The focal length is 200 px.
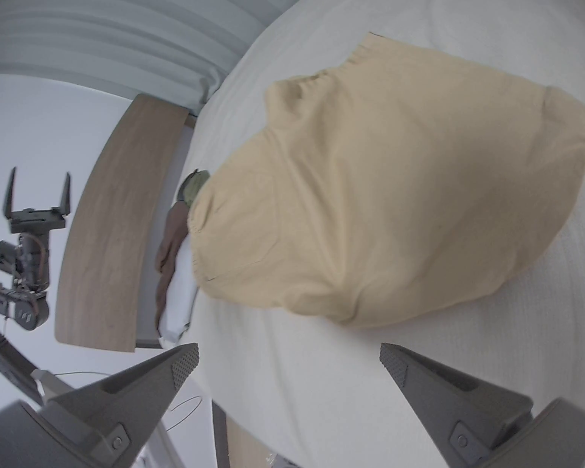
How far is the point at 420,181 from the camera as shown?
0.417ft

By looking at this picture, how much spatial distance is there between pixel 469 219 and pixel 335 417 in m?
0.182

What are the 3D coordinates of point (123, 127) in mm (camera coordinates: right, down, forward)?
(-981, -641, 843)

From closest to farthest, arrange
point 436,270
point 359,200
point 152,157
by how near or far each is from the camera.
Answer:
point 436,270, point 359,200, point 152,157

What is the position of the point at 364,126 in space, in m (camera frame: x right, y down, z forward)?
(0.069, -0.104, 0.171)

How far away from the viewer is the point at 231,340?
0.257m

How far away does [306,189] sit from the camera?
166mm

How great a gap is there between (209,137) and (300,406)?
83.4cm

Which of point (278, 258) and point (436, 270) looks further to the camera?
point (278, 258)

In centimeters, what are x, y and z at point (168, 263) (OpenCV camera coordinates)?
(-35.6, 8.0, 49.8)

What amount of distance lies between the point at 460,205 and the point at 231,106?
2.317 feet

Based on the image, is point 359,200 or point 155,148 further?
point 155,148

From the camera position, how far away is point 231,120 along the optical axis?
521 millimetres

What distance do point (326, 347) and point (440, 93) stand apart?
23.7 cm

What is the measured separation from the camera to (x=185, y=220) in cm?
48.4

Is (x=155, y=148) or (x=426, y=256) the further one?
(x=155, y=148)

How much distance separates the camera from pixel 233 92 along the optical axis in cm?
64.5

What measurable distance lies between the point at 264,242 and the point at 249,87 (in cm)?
53.6

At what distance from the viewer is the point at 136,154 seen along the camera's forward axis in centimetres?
87.6

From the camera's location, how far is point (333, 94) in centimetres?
18.2

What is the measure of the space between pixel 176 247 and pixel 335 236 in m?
0.454

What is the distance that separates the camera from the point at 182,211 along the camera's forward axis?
1.678 ft

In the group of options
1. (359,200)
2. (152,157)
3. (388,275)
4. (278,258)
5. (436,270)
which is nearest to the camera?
(436,270)
